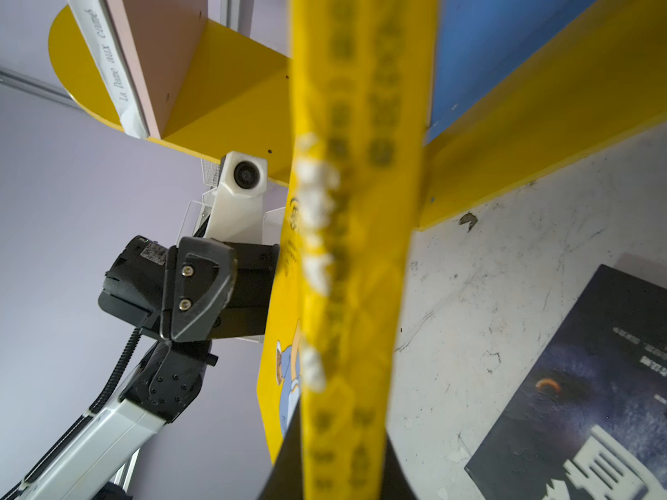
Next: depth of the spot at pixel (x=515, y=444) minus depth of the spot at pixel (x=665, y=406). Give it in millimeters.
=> About 69 mm further away.
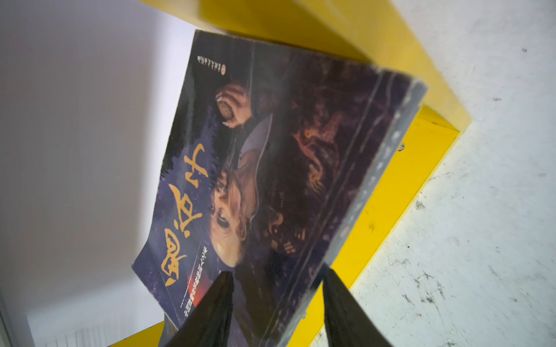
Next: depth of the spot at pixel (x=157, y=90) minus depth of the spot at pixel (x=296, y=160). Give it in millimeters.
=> About 208 mm further away.
